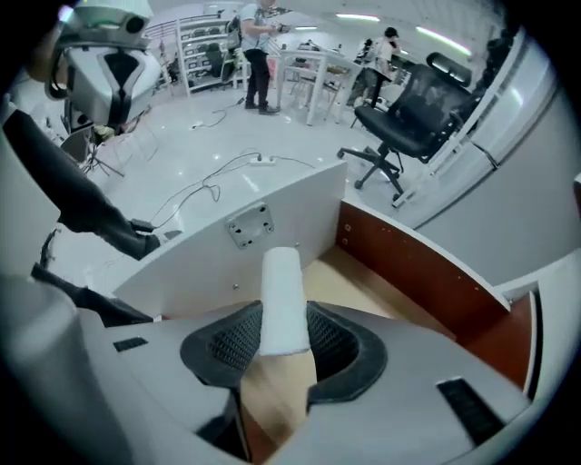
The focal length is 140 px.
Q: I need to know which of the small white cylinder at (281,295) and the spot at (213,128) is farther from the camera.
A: spot at (213,128)
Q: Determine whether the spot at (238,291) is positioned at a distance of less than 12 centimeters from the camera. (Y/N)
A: N
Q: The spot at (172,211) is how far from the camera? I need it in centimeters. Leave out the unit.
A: 68.8
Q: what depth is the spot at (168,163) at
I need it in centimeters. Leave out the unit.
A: 85.2
